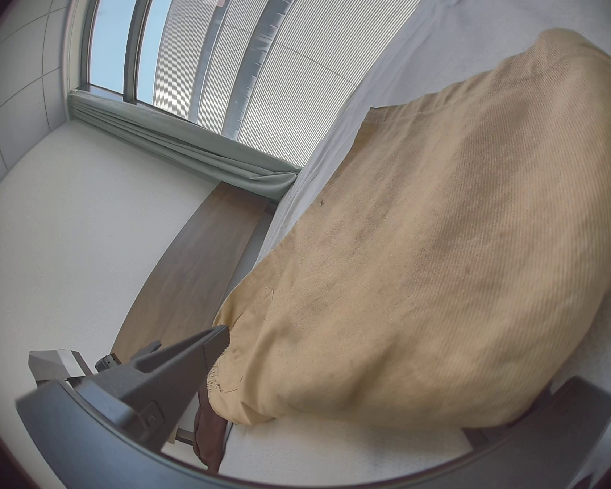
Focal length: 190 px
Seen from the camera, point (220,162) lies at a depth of 43.0 in.
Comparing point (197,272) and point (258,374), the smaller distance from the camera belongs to point (258,374).
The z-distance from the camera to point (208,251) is 38.8 in.
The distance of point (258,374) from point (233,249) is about 39.8 in.
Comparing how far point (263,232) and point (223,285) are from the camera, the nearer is point (223,285).
